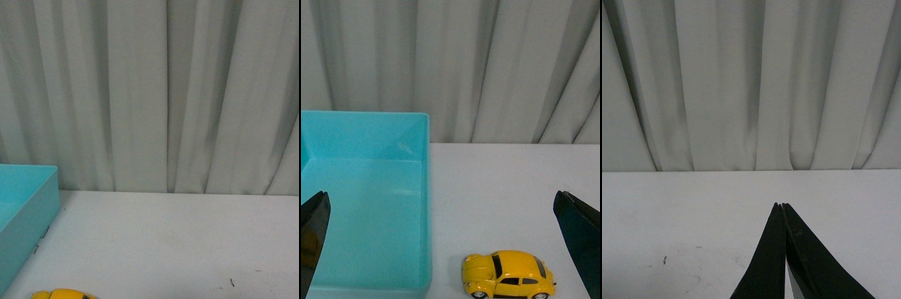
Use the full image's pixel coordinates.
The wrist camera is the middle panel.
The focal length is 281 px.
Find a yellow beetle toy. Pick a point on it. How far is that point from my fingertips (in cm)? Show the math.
Where the fingertips would meet: pixel (437, 193), depth ≈ 10.2 cm
Yellow beetle toy: pixel (508, 275), depth ≈ 30.5 cm
Ahead = object depth − fingertip depth = 30.5 − 10.2 = 20.3 cm
Right of the fingertips ≈ 9.6 cm
Down from the fingertips ≈ 13.3 cm
Straight-line distance = √(ahead² + right² + down²) = √(20.3² + 9.6² + 13.3²) = 26.1 cm
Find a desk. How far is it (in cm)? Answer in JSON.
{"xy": [526, 180], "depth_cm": 51.0}
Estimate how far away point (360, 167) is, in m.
0.53
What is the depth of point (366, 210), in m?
0.43
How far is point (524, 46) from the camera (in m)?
0.48
